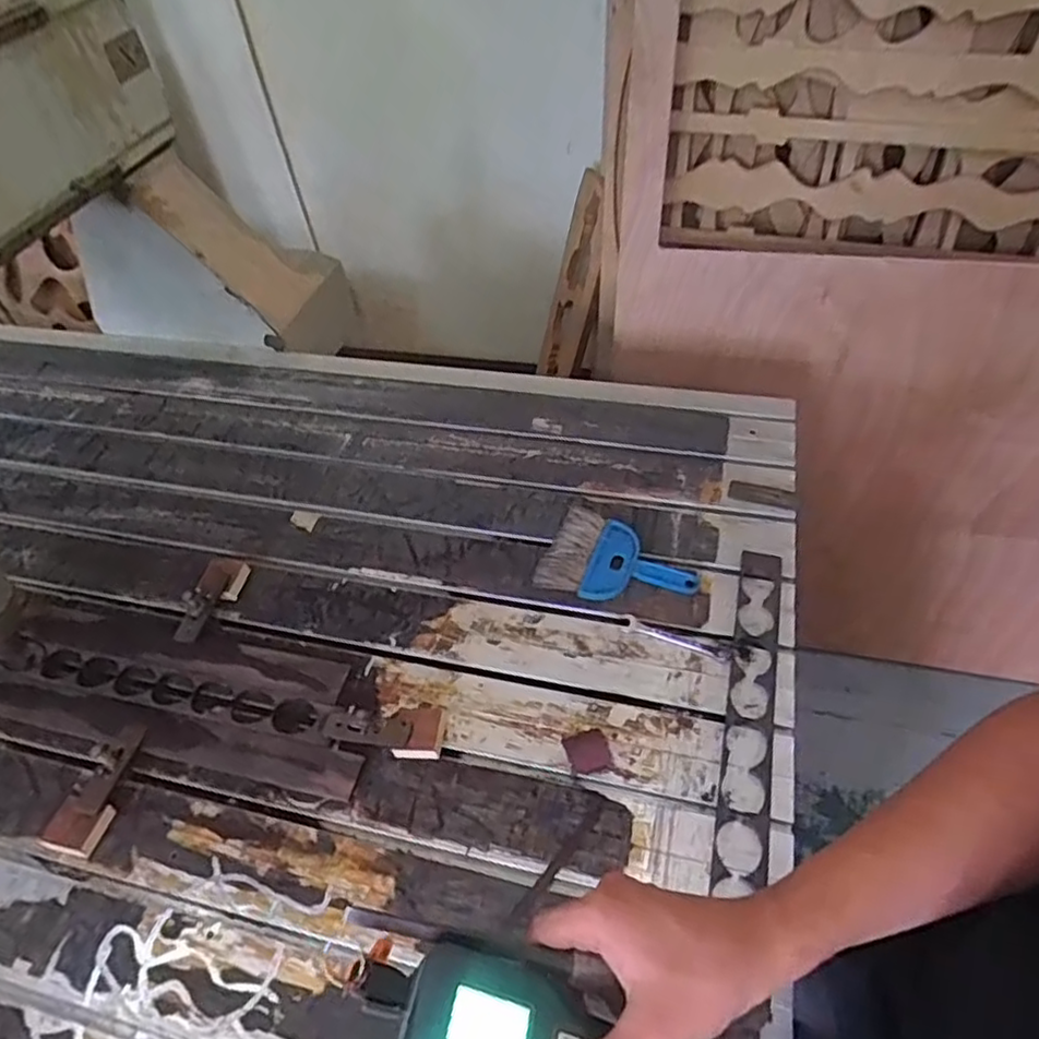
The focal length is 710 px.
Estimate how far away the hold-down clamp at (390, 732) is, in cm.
76.3
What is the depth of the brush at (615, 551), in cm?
88.9
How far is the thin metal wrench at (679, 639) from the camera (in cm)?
82.0
